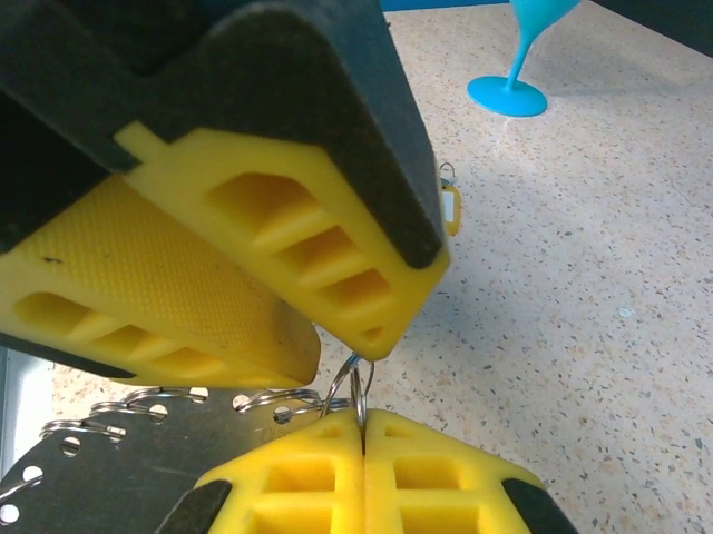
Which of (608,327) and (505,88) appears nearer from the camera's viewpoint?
(608,327)

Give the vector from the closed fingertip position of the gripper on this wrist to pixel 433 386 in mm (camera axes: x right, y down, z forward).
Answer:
(34, 19, 109)

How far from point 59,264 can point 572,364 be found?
0.732 ft

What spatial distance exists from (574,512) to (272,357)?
15.6 centimetres

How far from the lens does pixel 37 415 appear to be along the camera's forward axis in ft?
0.588

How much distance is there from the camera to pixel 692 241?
288 millimetres

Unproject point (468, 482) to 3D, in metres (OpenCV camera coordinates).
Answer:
(0.016, 0.031, 0.064)

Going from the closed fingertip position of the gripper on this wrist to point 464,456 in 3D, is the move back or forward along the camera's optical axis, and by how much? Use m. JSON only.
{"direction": "back", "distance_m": 0.024}

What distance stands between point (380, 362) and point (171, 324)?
0.505 ft

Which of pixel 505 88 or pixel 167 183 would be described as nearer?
pixel 167 183

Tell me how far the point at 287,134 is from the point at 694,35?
70.9 centimetres

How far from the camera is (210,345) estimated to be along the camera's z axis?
7.0cm

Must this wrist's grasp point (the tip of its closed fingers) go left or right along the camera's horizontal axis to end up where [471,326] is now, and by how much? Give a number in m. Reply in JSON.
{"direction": "right", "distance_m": 0.058}

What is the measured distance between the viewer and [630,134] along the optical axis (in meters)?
0.379

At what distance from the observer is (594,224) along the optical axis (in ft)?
0.956

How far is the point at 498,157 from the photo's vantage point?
33.6 cm

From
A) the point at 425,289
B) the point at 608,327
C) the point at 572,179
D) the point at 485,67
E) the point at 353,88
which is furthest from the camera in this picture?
the point at 485,67

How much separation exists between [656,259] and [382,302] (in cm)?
27.8

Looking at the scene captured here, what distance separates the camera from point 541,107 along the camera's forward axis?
15.54 inches

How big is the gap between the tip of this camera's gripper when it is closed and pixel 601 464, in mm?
145

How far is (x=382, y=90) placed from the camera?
0.164 feet

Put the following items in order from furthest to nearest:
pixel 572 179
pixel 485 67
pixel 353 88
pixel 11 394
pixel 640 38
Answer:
pixel 640 38, pixel 485 67, pixel 572 179, pixel 11 394, pixel 353 88

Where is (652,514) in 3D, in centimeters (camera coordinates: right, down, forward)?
(11.8, 9.7, 17.3)

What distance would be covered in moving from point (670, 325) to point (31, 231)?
0.284 metres

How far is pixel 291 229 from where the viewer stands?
0.170 ft

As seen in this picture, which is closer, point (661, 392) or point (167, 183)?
point (167, 183)

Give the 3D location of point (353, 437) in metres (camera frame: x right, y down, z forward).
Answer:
(-0.001, 0.029, 0.076)
